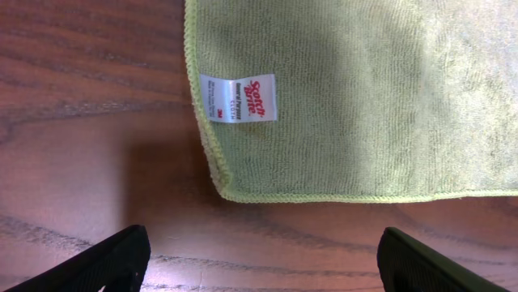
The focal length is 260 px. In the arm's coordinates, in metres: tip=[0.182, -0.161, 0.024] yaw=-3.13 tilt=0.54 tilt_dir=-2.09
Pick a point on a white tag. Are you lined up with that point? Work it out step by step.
White tag: at (238, 100)
Going straight down, the gripper lands at: (237, 214)
Gap right in the image ≈ -0.001 m
Gap up in the image ≈ 0.056 m
Image right, in the arm's axes = (cos(yaw), sin(yaw)) = (cos(-3.13), sin(-3.13)) = (-1.000, -0.012)
Image up, in the arm's axes = (-sin(yaw), cos(yaw)) = (0.012, -1.000)
Move = gap right × image right + gap up × image up = -0.001 × (-1.000, -0.012) + 0.056 × (0.012, -1.000) = (0.002, -0.056) m
Goal = tip + move = (0.182, -0.161) + (0.002, -0.056) = (0.184, -0.217) m
Distance to move = √(0.002² + (-0.056)²) = 0.056 m
Lined up (within 0.02 m)? 0.056 ≥ 0.02, so no
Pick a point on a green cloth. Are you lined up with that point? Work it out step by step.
Green cloth: at (392, 132)
Going straight down, the gripper lands at: (237, 214)
Gap right in the image ≈ 0.090 m
Gap up in the image ≈ 0.043 m
Image right, in the arm's axes = (cos(yaw), sin(yaw)) = (cos(-3.13), sin(-3.13)) = (-1.000, -0.012)
Image up, in the arm's axes = (-sin(yaw), cos(yaw)) = (0.012, -1.000)
Move = gap right × image right + gap up × image up = 0.090 × (-1.000, -0.012) + 0.043 × (0.012, -1.000) = (-0.089, -0.044) m
Goal = tip + move = (0.182, -0.161) + (-0.089, -0.044) = (0.093, -0.205) m
Distance to move = √((-0.089)² + (-0.044)²) = 0.099 m
Lined up (within 0.02 m)? 0.099 ≥ 0.02, so no
